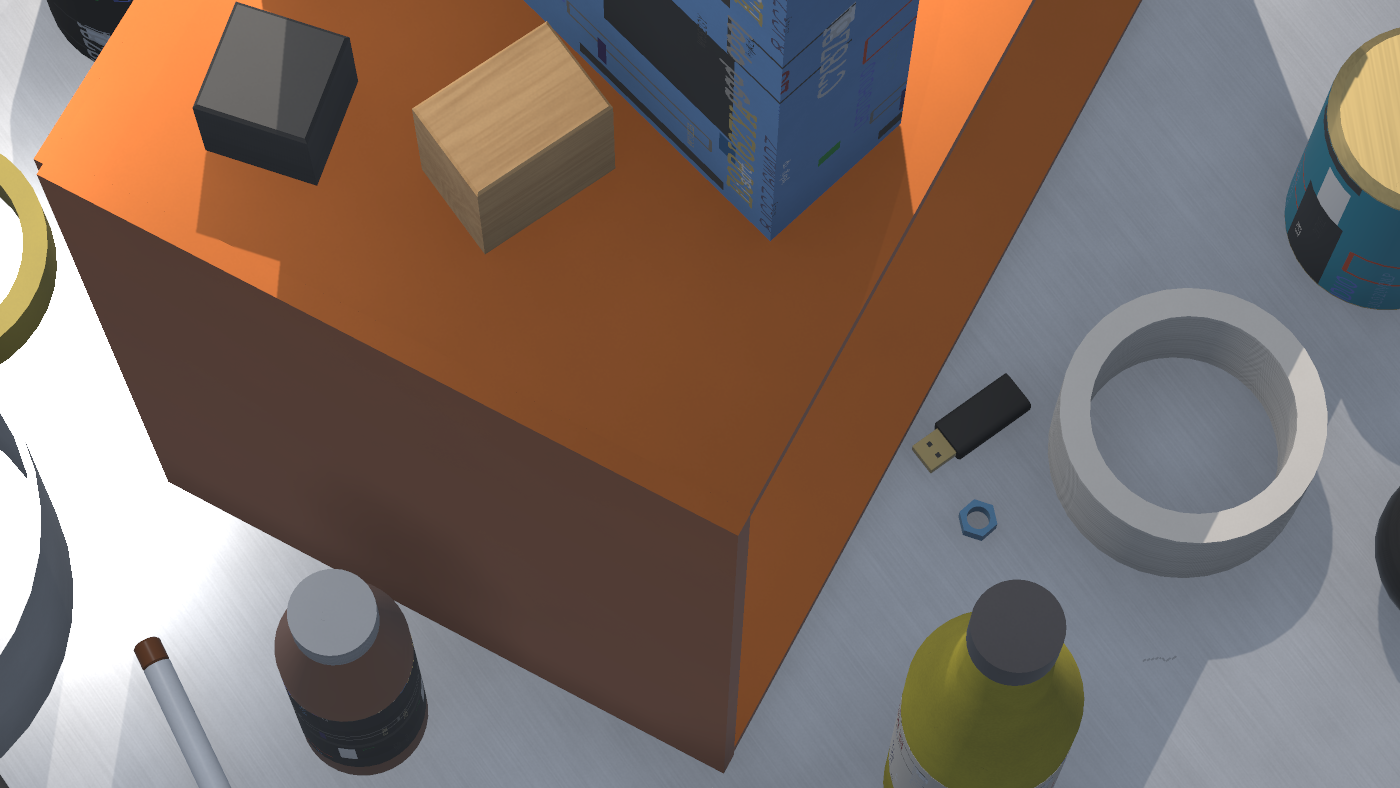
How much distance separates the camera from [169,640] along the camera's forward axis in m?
1.442

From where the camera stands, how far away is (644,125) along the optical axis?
116.4 centimetres

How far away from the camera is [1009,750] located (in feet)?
4.168

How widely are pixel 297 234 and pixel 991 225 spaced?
1.333 ft

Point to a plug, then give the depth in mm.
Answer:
(972,423), 1460 mm

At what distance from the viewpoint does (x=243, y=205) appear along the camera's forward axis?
3.791 ft

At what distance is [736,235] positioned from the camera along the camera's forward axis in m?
1.154

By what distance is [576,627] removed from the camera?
1.335 metres

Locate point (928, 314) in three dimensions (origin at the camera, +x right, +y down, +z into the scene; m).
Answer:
(0.087, -0.030, 1.475)

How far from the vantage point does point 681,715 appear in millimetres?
1376

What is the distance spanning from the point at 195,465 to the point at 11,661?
0.102 meters

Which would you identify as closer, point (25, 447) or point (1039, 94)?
point (25, 447)

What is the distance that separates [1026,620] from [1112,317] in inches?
9.87

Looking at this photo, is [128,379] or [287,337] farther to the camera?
[128,379]

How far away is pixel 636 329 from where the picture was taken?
3.754 feet

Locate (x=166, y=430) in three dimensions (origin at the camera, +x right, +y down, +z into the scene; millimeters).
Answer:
(-190, 13, 1383)

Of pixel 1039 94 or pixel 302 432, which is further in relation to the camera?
pixel 1039 94

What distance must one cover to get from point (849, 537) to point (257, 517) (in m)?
0.220
